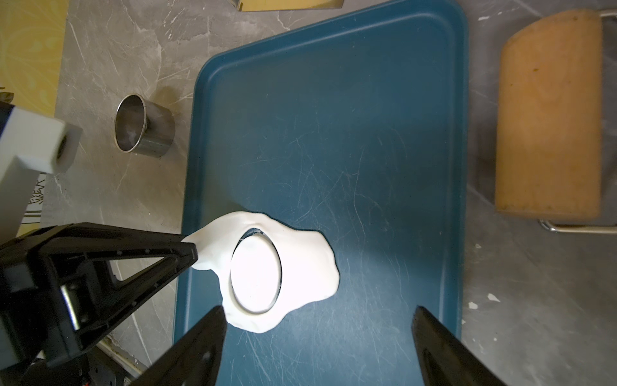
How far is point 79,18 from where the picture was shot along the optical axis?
433 millimetres

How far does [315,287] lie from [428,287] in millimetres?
86

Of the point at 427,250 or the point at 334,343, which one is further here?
the point at 334,343

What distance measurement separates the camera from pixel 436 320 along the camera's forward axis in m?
0.08

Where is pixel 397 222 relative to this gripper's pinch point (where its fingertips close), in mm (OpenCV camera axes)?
(62, -31, 68)

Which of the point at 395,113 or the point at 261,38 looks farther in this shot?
the point at 261,38

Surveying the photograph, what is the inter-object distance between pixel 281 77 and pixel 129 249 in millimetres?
185

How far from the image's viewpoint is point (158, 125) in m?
0.27

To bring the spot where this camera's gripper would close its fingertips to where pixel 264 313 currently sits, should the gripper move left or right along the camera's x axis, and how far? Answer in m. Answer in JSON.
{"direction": "left", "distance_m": 0.048}

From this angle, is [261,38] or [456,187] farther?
[261,38]

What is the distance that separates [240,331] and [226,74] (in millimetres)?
261

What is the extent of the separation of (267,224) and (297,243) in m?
0.04

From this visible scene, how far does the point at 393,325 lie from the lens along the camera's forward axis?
16.0 cm

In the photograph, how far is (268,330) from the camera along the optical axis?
7.98 inches

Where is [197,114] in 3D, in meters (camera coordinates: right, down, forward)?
(-0.140, -0.088, 0.258)

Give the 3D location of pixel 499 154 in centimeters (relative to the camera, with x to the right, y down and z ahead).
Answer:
(10.9, -2.2, 12.8)

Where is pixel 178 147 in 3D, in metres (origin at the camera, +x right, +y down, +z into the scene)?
(-0.178, -0.057, 0.284)

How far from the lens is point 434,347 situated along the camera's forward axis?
0.252ft

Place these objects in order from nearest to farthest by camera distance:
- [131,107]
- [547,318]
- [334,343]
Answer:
[547,318], [334,343], [131,107]

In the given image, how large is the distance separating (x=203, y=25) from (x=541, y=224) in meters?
0.39

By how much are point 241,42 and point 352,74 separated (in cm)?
14.8

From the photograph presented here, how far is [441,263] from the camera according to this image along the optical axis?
5.93 inches

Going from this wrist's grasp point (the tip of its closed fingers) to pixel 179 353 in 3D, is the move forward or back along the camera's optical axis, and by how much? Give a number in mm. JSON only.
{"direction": "back", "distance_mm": 28}

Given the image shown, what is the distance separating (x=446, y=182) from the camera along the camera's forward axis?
152 millimetres

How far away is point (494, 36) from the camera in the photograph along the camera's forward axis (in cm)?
15.0

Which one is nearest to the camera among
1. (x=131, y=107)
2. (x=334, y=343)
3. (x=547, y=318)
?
(x=547, y=318)

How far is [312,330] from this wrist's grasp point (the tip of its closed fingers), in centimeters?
10.7
